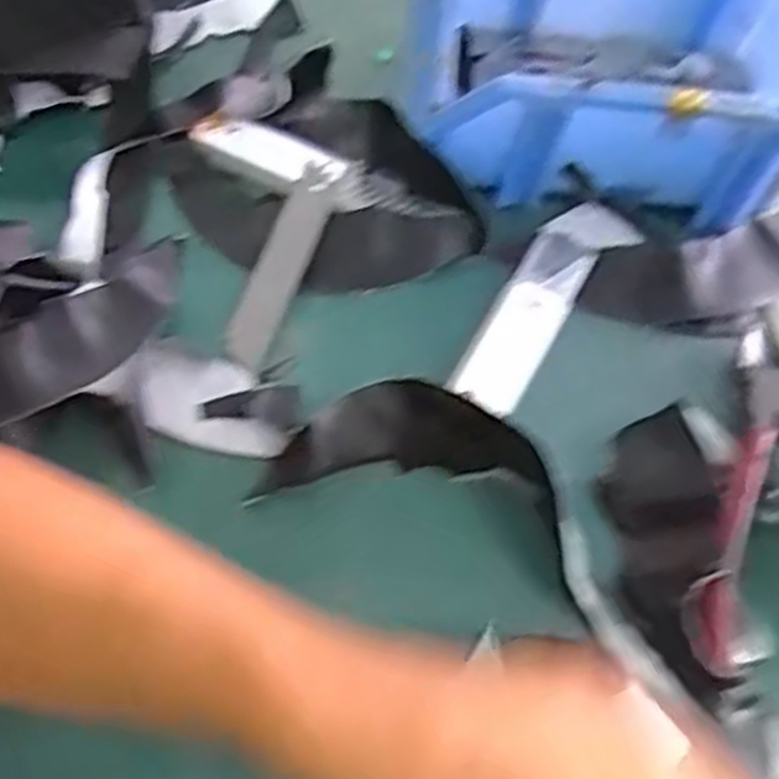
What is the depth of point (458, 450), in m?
0.344
